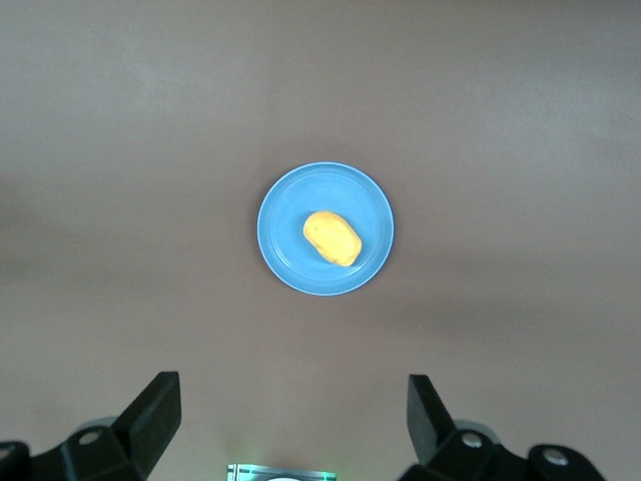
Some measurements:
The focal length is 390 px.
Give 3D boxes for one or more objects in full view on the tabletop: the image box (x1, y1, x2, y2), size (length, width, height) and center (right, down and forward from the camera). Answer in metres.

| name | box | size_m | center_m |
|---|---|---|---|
| blue plate | [257, 161, 394, 296] | [0.193, 0.193, 0.019] | [0.008, -0.015, 0.576] |

